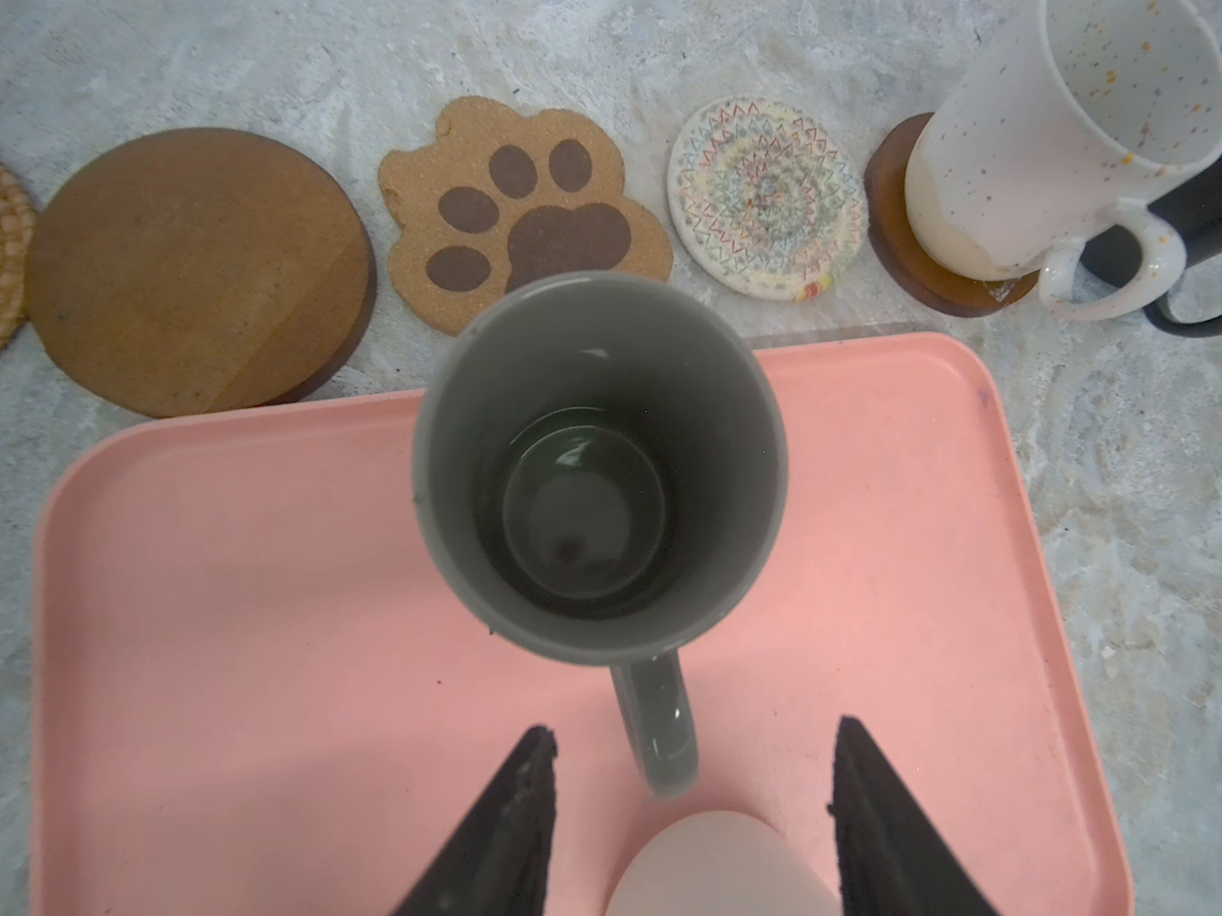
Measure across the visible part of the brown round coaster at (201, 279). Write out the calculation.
Real span ~ 10.6 cm
Opposite edges: (181, 129), (217, 410)
Span in pixels = sqrt((217 - 181)**2 + (410 - 129)**2) = 283 px
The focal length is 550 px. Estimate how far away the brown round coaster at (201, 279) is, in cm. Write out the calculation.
Distance = focal length * real span / span in pixels = 550 * 10.6 / 283 = 20.6 cm
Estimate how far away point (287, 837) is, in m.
0.184
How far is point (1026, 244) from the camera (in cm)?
23.9
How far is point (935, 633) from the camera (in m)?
0.251
